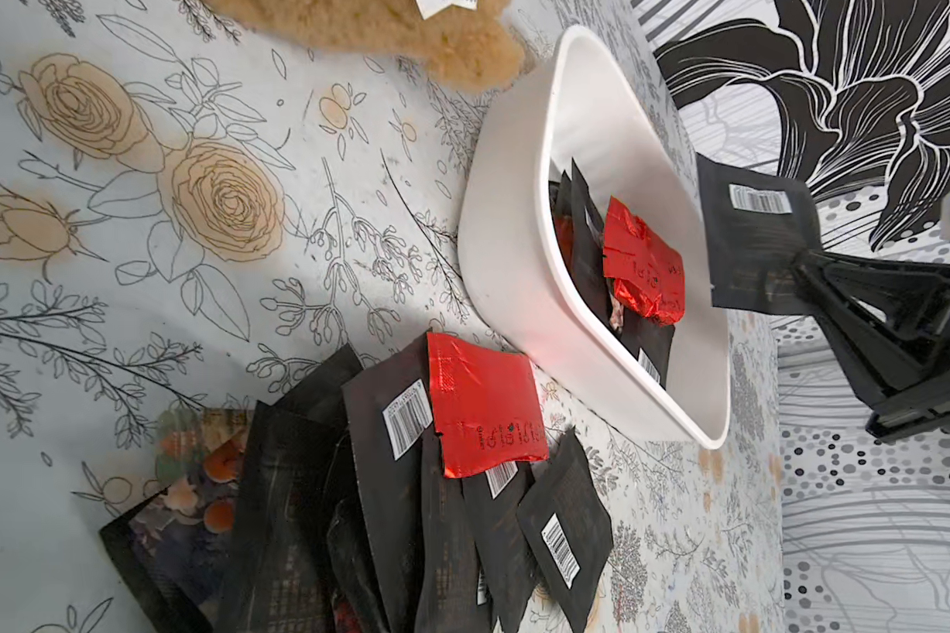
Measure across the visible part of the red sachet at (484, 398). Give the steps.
Physical span ≈ 4.8 cm
Edges: (475, 346), (496, 465)
Span in pixels = √((496 − 475)² + (465 − 346)²) = 121 px
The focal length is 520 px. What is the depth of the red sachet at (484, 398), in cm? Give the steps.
Depth = focal length × physical span ÷ span in pixels = 520 × 4.8 ÷ 121 = 20.6 cm
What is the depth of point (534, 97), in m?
0.24
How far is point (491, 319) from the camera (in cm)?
26.6
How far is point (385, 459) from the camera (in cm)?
16.0
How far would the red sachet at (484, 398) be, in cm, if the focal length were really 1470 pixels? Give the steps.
Depth = focal length × physical span ÷ span in pixels = 1470 × 4.8 ÷ 121 = 58.3 cm
